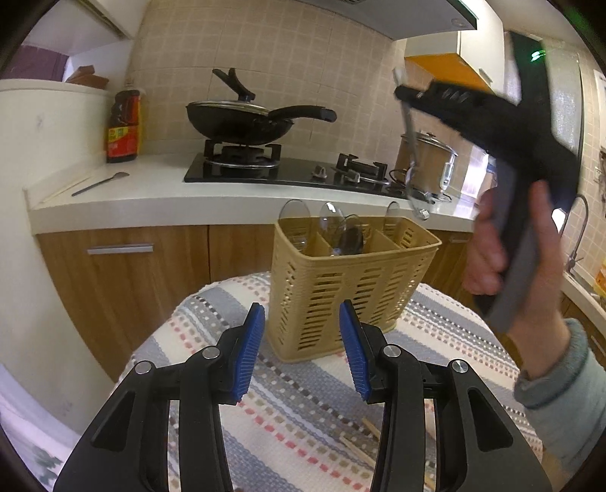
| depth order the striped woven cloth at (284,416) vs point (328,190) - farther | point (328,190) |
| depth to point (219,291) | 12.4 inches |
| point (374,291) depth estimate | 8.6 inches |
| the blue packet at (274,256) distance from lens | not found |
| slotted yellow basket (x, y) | (323,296) |
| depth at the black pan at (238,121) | 18.1 inches |
